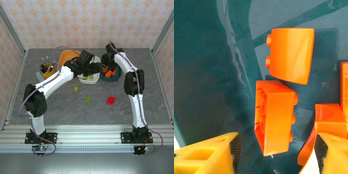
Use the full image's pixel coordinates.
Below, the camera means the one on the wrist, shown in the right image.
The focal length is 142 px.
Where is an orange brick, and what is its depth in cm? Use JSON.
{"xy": [274, 117], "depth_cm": 9.5}
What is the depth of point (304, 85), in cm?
11.5
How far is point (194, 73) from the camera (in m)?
0.088
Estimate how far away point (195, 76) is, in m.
0.089
